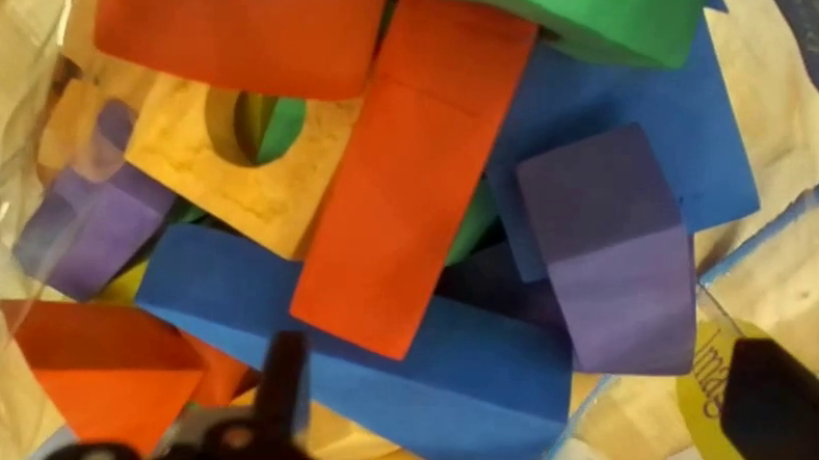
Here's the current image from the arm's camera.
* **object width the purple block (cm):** 3.8
